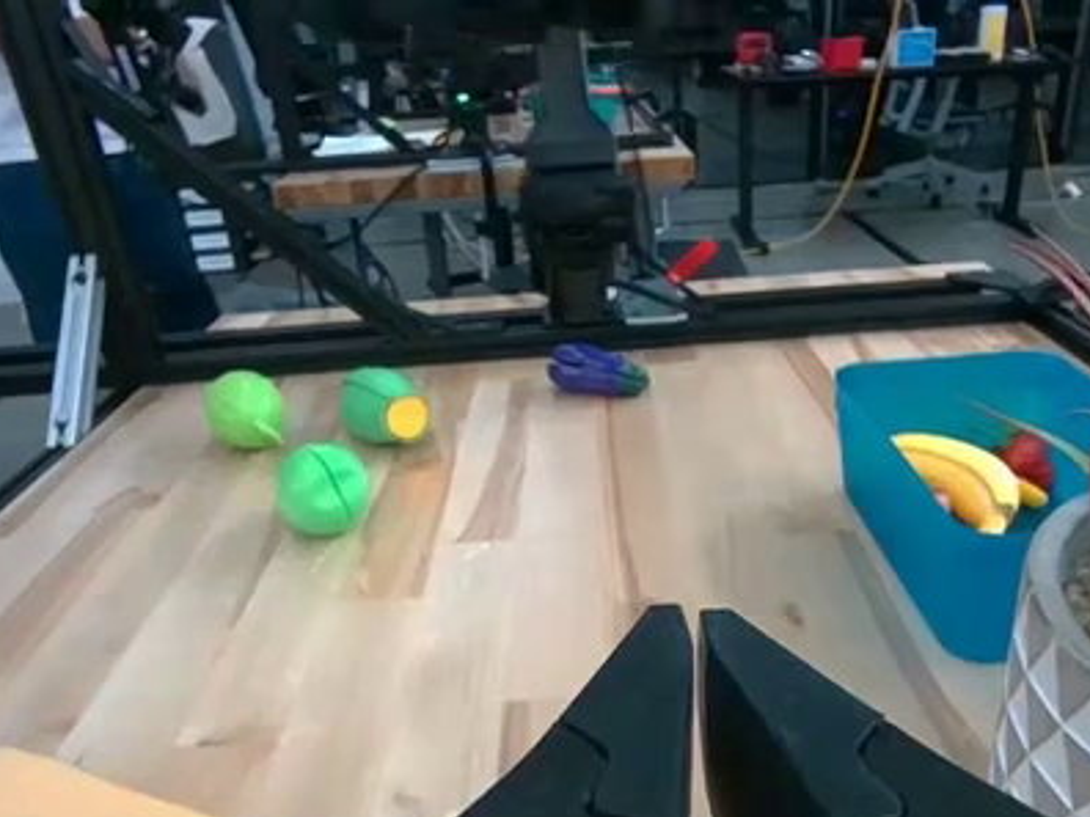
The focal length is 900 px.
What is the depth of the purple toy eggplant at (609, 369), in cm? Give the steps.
Physical size ≈ 6.9 cm
Endpoints: (549, 369), (642, 369)
Size in pixels = 642 - 549 = 93 px
Depth = focal length * physical size / size in pixels = 900 * 6.9 / 93 = 66.8 cm
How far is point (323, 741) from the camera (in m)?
0.352
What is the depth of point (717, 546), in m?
0.466
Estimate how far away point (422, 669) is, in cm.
38.7
